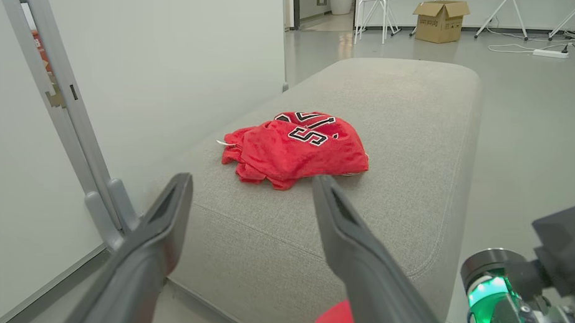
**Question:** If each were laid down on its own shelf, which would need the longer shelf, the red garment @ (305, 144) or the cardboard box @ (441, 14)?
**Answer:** The cardboard box

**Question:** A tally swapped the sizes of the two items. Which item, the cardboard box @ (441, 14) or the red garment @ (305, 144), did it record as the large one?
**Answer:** The red garment

